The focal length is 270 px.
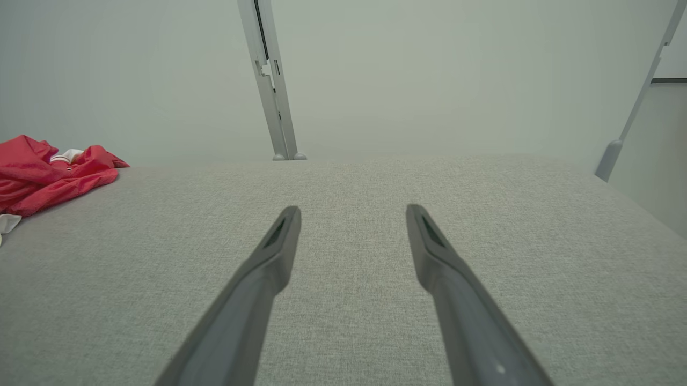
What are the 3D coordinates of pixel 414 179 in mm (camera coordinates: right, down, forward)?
(102, -19, 376)

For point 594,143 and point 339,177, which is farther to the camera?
point 594,143

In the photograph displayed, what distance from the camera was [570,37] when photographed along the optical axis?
0.62 m

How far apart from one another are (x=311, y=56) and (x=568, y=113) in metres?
0.72

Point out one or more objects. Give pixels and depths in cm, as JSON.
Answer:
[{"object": "garment", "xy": [48, 176], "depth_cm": 38.7}]

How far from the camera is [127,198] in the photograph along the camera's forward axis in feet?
1.29

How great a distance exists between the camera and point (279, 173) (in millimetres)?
422

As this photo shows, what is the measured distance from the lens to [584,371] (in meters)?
0.17

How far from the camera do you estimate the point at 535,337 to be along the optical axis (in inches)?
7.35

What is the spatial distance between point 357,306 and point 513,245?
0.17m

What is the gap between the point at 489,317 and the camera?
62 mm

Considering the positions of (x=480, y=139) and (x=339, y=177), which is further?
(x=480, y=139)

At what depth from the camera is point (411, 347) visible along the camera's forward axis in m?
0.19

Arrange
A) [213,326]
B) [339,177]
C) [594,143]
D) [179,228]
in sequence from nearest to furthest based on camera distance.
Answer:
[213,326]
[179,228]
[339,177]
[594,143]

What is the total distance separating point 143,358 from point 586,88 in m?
1.02

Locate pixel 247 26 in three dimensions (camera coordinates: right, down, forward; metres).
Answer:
(-0.238, -0.417, 0.649)

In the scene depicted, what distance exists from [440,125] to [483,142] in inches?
5.67

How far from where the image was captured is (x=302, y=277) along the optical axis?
9.47 inches
